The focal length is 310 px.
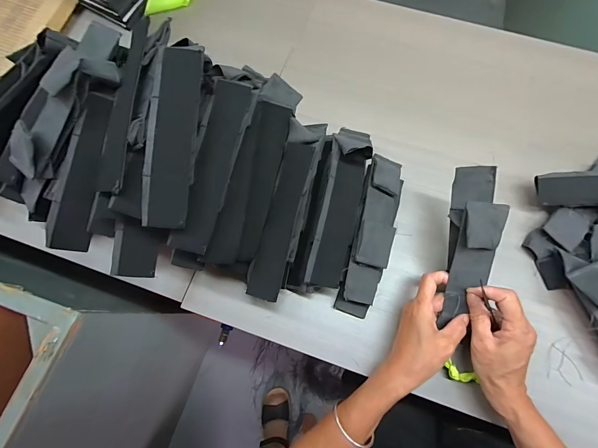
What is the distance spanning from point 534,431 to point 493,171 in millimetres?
275

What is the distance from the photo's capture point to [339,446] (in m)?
0.337

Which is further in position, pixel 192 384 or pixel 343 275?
pixel 192 384

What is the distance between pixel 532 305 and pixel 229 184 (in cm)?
41.7

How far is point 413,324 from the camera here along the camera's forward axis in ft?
1.144

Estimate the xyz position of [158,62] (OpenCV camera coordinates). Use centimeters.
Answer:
(-14.4, -16.6, 31.5)

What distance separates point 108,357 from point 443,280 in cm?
55.0

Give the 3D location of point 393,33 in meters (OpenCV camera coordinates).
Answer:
(0.163, -0.327, 0.528)

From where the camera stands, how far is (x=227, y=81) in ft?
1.070

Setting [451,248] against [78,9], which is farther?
[78,9]

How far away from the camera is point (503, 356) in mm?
328

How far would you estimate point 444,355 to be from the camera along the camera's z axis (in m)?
0.330

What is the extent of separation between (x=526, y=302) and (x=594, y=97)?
376 millimetres

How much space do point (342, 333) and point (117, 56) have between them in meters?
0.452

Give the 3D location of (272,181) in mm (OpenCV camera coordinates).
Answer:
(-31, -49, 359)

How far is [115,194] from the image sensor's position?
30.4 cm

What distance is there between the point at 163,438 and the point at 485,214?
1.135m

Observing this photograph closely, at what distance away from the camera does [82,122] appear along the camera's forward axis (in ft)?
1.178

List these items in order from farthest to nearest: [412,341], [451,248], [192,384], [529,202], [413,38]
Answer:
[192,384] > [413,38] > [529,202] > [451,248] > [412,341]

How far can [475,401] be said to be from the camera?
14.81 inches

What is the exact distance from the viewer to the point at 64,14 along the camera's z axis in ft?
1.763

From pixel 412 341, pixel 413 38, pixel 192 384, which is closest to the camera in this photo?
pixel 412 341

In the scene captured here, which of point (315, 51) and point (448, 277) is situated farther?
point (315, 51)
